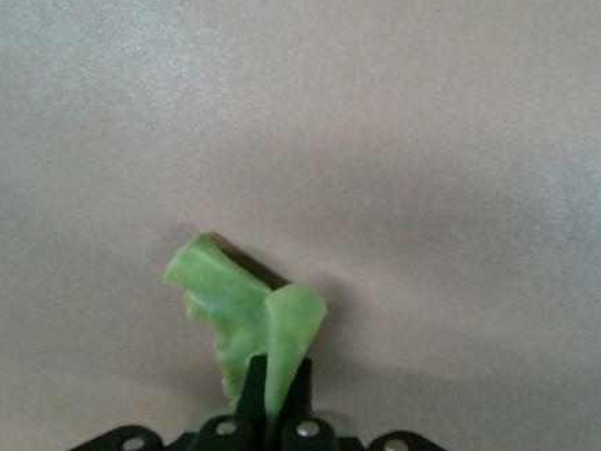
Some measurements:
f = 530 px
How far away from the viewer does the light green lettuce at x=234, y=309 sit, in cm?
15.8 centimeters.
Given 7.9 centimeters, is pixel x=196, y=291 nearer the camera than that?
Nope.
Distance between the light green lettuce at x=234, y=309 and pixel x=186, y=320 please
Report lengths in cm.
1.9 centimeters.
